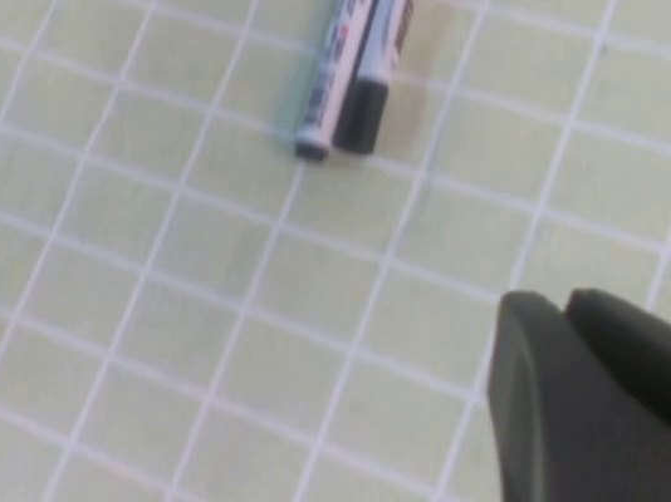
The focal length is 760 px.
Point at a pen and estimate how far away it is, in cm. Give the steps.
Position in the image: (365, 101)
Opposite edges: (373, 19), (407, 29)
Size in the image = √((407 - 373)² + (29 - 19)²) = 35 px
Actual size ≈ 1.6 cm
Distance = focal length · actual size / size in the image = 760 · 1.6 / 35 = 34.7 cm
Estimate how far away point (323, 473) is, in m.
0.294
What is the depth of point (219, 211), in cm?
32.8
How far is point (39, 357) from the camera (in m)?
0.329
